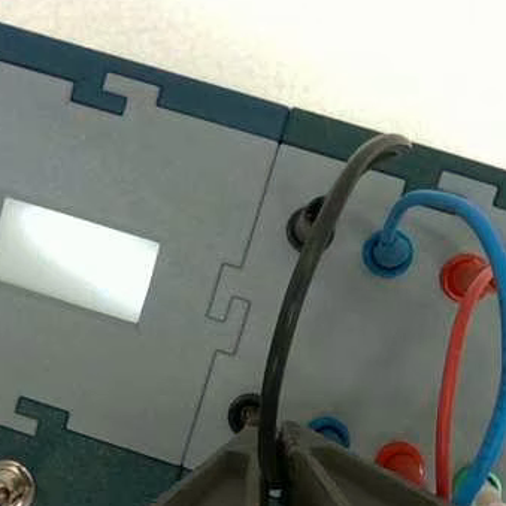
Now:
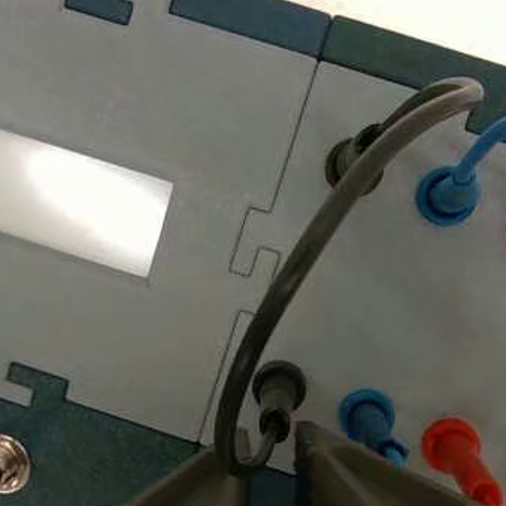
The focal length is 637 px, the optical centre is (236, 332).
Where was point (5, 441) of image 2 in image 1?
[12, 466]
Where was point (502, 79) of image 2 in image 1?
[431, 158]
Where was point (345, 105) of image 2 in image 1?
[302, 179]
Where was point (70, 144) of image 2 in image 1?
[73, 211]
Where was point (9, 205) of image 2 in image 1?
[20, 262]
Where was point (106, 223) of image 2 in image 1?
[103, 277]
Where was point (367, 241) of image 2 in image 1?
[323, 290]
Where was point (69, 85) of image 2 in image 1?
[73, 164]
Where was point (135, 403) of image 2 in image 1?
[126, 432]
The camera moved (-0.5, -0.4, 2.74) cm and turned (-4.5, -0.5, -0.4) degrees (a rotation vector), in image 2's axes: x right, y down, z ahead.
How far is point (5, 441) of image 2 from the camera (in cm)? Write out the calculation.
In image 1: (12, 466)
Lens distortion: small
Corrected for the turn = (12, 466) rotated by (4.5, 0.5, 0.4) degrees = (20, 413)
Shift in y = 413 − 441 = -28 px
Pixels from centre = 413 − 332 = 81 px
Depth = (focal length × move down − pixels from centre × move ahead) ÷ shift = (637 × (-0.4) − 81 × 2.74) ÷ (-28) = (-254.8 − 221.94) ÷ (-28) = -476.74 ÷ (-28) = 17.0 cm
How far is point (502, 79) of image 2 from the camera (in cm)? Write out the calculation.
In image 1: (431, 158)
Lens distortion: small
Corrected for the turn = (431, 158) rotated by (4.5, 0.5, 0.4) degrees = (444, 104)
Shift in x = 444 − 502 = -58 px
Pixels from centre = 444 − 236 = 208 px
Depth = (focal length × move right − pixels from centre × move ahead) ÷ shift = (637 × (-0.5) − 208 × 2.74) ÷ (-58) = (-318.5 − 569.92) ÷ (-58) = -888.42 ÷ (-58) = 15.3 cm
